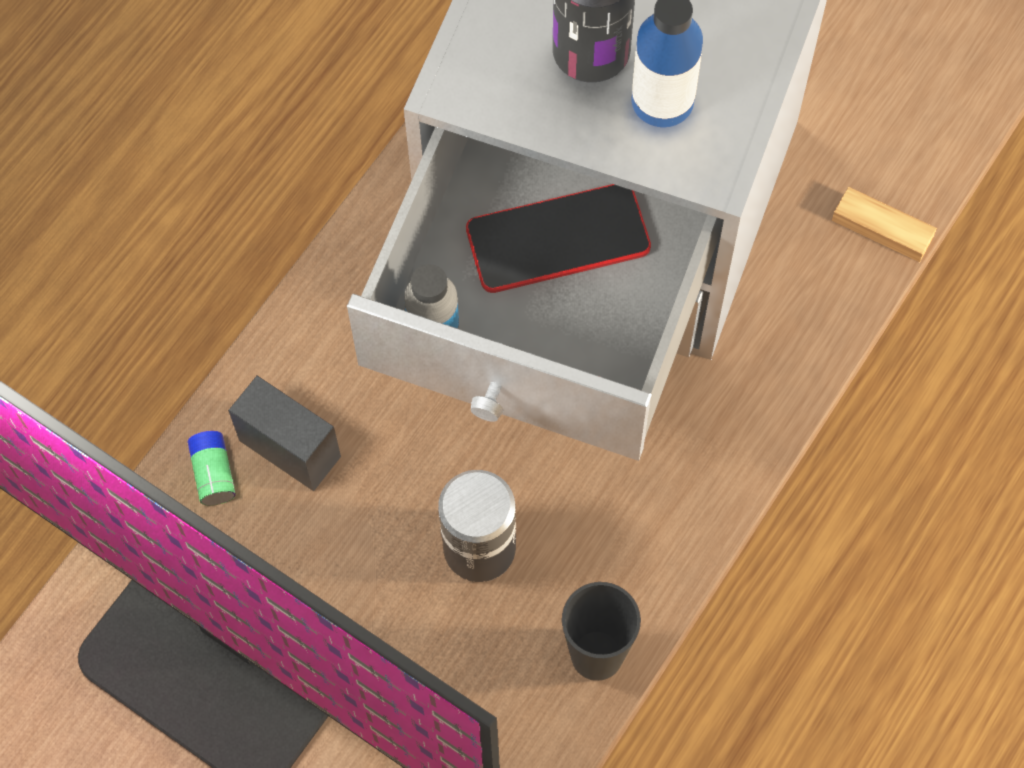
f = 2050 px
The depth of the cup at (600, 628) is 183 cm.
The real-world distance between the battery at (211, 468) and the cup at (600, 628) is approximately 38 cm.
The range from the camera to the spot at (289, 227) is 287 cm.
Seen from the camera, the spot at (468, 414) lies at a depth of 192 cm.
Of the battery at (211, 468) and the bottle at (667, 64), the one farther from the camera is the battery.
